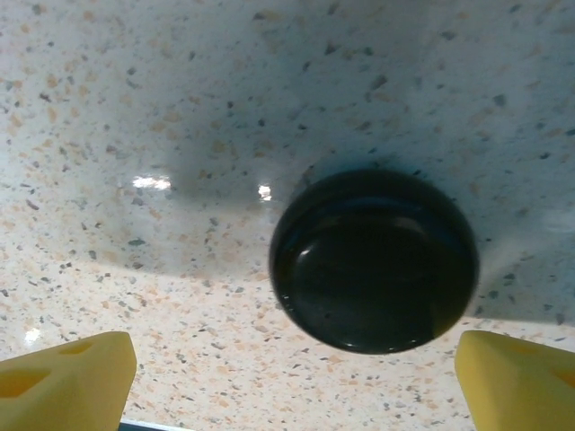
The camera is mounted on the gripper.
Of the closed black case located at (x=375, y=260) and the spot at (x=150, y=291), which lies nearer to the camera?
the closed black case located at (x=375, y=260)

What depth would a depth sensor at the camera report for the spot at (x=66, y=386), in mm?
68 millimetres

distance the closed black case located at (x=375, y=260) and the spot at (x=482, y=224)
(in mm)
31 millimetres

